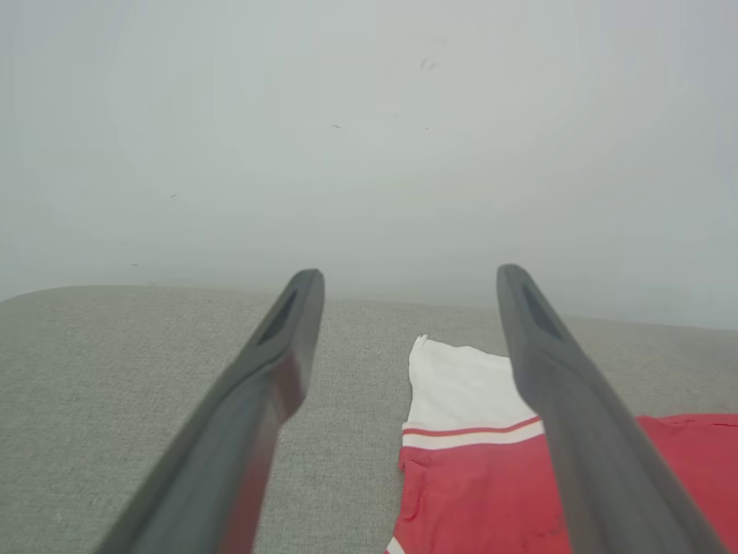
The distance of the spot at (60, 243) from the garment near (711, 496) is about 81 centimeters.
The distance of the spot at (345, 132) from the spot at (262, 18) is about 16 centimeters.
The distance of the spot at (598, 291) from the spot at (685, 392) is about 33 centimeters.
